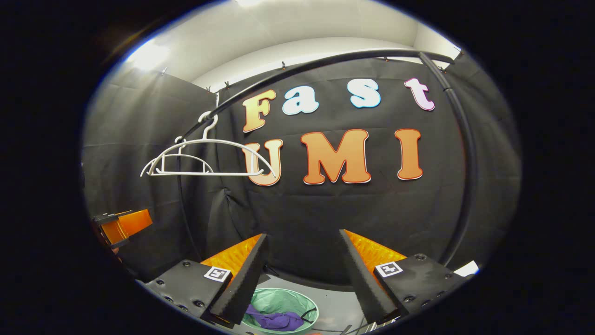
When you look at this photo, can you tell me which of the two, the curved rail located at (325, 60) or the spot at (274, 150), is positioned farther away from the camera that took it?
My answer is the spot at (274, 150).
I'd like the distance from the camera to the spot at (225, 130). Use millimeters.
1094 millimeters or so.
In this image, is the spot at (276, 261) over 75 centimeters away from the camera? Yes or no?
Yes.
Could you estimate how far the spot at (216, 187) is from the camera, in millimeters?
The spot at (216, 187) sits about 1086 millimeters away.
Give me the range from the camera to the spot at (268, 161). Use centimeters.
About 95.7 centimeters.
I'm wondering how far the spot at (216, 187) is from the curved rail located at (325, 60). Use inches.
Best guess: 47.8 inches.
